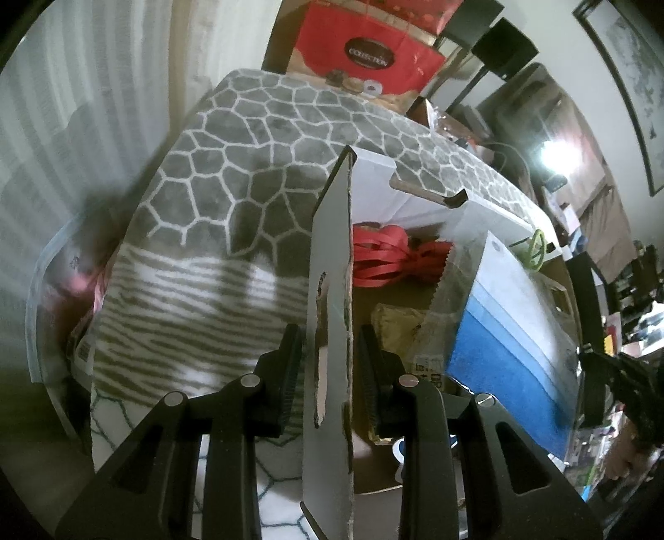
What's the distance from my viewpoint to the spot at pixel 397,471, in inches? The camera is 4 inches from the spot at pixel 397,471.
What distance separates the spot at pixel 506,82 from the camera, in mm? It's 699 millimetres away.
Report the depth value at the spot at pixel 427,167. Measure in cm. About 24 centimetres.
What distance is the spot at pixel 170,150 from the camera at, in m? 0.15 metres, roughly.
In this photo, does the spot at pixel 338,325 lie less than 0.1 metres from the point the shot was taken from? Yep
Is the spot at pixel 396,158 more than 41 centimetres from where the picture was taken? Nope
